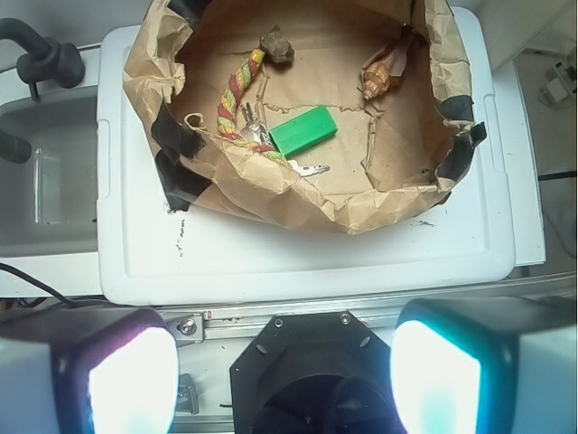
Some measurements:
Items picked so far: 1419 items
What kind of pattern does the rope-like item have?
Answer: Multicoloured braid
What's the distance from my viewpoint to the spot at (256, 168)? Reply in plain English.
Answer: 180 mm, roughly.
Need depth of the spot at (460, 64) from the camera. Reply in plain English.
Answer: Somewhere near 190 mm.
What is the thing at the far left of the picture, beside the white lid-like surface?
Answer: A grey sink basin
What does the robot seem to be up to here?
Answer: It seems to be looking into an open paper bag, perhaps to pick out one of the small items inside.
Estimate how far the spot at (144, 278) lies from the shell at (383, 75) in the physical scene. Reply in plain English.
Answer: Close to 296 mm.
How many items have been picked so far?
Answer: So far, 1419 items have been picked.
